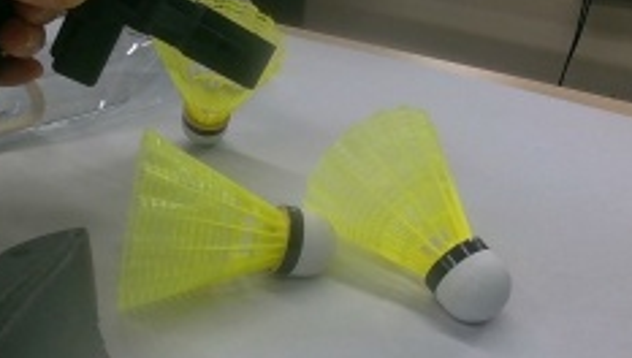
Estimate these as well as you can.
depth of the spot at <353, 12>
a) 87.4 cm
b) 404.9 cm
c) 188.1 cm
c
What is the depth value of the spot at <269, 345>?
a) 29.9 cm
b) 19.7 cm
b
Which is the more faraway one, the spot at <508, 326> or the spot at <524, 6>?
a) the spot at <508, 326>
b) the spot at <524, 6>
b
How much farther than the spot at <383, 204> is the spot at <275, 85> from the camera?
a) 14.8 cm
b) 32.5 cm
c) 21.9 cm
c
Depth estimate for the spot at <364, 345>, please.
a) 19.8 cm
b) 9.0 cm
a
